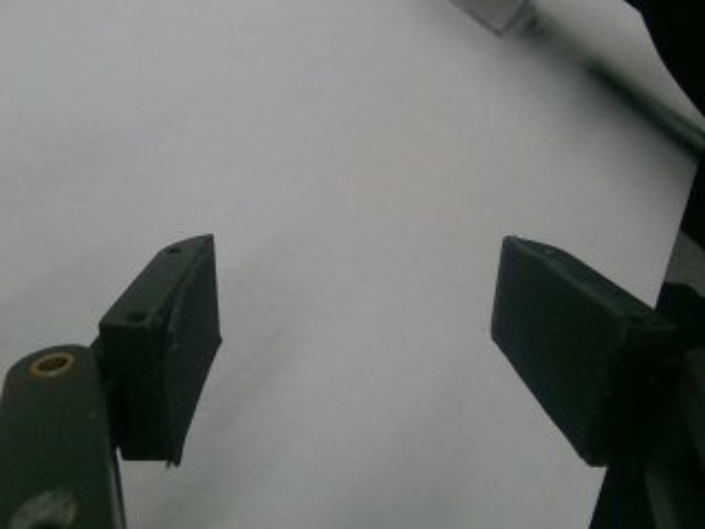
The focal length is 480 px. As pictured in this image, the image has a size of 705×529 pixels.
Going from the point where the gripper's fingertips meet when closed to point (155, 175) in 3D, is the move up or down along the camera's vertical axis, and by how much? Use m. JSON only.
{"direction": "up", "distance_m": 0.036}

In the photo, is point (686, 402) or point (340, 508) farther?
point (340, 508)

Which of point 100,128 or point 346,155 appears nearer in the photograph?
point 100,128

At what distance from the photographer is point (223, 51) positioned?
0.23 metres

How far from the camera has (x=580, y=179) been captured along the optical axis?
0.977ft

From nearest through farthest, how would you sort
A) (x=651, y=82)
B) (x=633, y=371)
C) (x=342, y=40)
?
(x=633, y=371) → (x=342, y=40) → (x=651, y=82)

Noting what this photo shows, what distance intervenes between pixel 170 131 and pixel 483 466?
175 millimetres

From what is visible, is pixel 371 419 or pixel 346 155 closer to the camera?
pixel 371 419

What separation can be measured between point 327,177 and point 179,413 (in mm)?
150

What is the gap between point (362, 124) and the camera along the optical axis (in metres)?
0.24

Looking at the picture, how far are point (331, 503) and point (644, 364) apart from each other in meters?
0.10

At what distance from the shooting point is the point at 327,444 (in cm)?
15.4

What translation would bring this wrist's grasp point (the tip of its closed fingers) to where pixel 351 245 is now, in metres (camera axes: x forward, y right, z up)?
(0.087, 0.000, 0.010)

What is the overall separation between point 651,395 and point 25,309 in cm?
15.5

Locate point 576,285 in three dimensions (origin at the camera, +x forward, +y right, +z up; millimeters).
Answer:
(87, 39, -4)

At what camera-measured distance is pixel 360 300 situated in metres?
0.19

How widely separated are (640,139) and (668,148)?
0.03 meters

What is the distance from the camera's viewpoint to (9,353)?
12.7 cm

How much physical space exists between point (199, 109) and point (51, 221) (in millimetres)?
81

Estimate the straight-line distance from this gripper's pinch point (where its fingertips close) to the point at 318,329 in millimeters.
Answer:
66

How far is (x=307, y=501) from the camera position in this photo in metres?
0.14

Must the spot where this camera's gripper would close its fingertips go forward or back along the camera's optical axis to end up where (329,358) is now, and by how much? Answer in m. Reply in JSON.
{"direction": "forward", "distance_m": 0.058}

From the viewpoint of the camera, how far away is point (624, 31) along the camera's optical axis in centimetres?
44.4

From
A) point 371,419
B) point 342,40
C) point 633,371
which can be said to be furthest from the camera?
point 342,40

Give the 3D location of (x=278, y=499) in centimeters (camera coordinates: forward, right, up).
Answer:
(14.0, -2.2, -7.0)

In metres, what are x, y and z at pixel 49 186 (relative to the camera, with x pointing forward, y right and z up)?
(0.156, -0.105, 0.027)

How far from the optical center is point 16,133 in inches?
6.32
